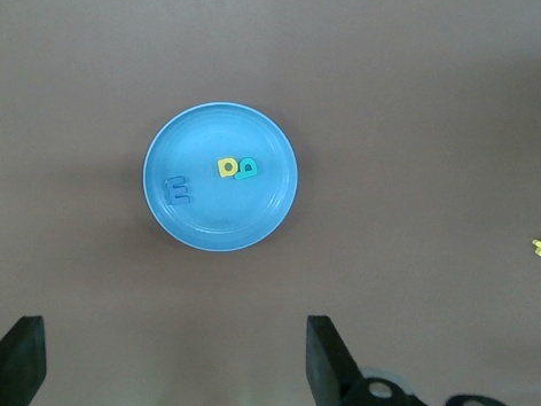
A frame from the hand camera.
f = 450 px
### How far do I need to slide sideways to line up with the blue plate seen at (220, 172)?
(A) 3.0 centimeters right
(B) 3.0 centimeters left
A

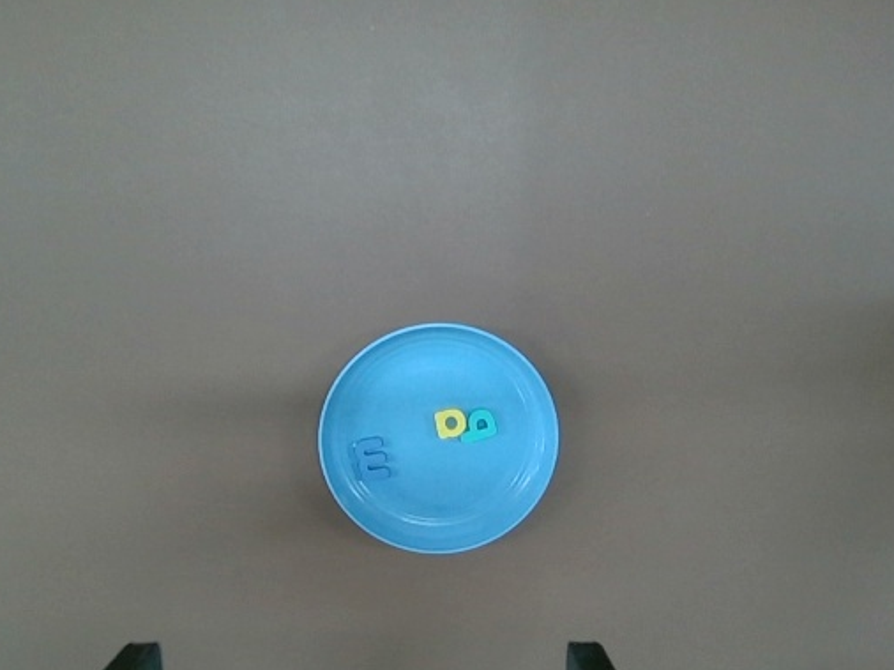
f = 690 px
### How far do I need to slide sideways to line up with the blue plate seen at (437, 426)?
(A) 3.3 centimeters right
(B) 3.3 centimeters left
A

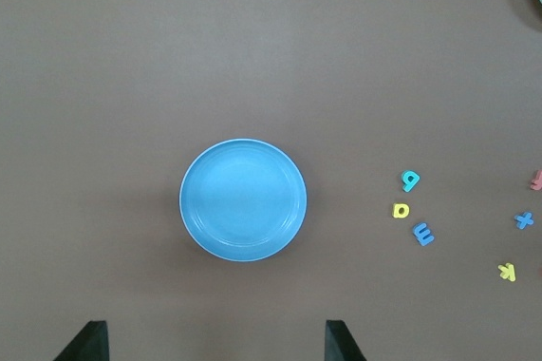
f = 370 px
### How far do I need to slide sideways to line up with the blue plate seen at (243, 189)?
1.3 centimeters right

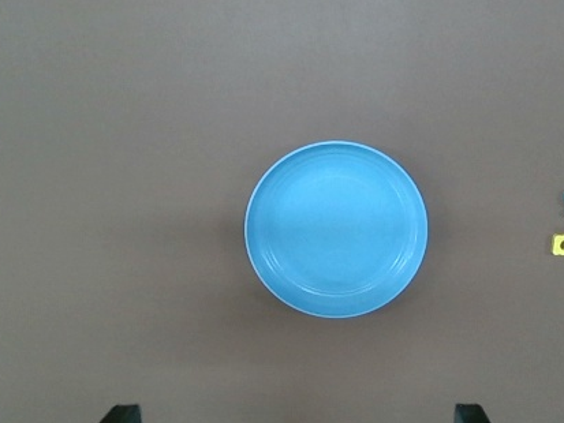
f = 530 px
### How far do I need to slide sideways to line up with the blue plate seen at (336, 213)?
1.3 centimeters right

